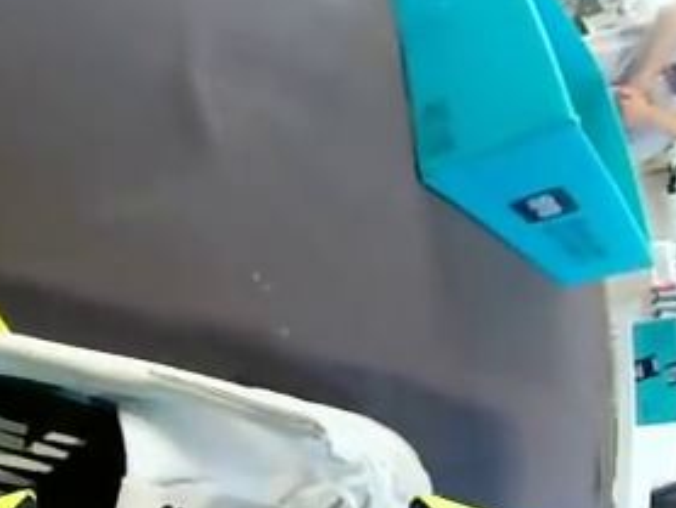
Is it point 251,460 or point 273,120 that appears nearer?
point 251,460

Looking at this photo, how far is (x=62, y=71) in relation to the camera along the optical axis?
207 mm

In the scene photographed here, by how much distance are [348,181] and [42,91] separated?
0.20 metres

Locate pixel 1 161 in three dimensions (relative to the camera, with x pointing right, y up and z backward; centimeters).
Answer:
(-13.6, 4.3, -17.7)

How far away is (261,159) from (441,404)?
0.718ft

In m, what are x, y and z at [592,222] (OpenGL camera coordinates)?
(0.255, 0.037, -0.466)

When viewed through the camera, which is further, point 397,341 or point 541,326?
point 541,326

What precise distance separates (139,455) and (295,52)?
0.995ft

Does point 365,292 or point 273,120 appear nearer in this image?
point 273,120

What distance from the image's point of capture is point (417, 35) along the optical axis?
0.46m

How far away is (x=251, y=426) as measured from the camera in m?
0.12

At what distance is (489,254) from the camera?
0.49m

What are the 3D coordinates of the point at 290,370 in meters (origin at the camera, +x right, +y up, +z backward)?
(-0.024, -0.061, -0.265)

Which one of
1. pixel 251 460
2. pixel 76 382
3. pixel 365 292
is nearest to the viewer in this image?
pixel 76 382

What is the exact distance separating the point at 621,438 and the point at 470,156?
1.12 m

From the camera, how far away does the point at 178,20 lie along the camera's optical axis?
27.0 cm

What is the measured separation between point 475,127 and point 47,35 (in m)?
0.30

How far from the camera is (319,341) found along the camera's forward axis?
0.29m

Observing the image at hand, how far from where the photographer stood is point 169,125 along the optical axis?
246mm

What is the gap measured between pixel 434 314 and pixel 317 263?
0.13 meters

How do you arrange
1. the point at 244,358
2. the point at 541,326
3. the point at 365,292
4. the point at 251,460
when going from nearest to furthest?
the point at 251,460, the point at 244,358, the point at 365,292, the point at 541,326

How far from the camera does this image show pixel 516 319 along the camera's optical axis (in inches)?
19.85

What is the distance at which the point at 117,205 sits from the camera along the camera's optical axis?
0.21 meters
